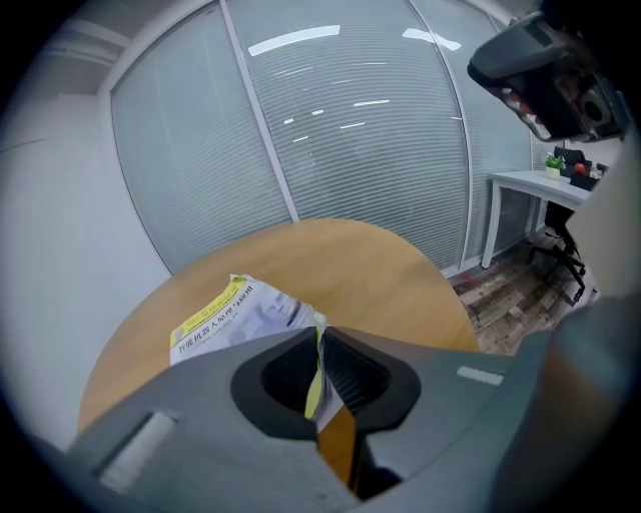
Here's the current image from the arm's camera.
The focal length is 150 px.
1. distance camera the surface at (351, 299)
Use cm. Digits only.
18.5
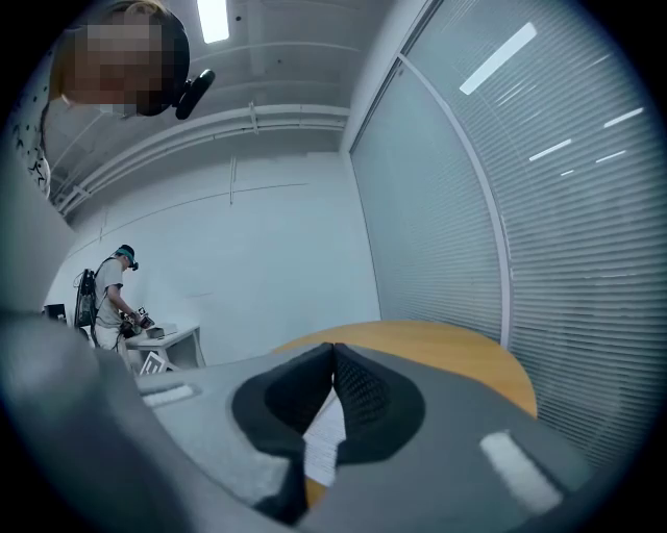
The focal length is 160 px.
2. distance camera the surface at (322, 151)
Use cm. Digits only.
185.2
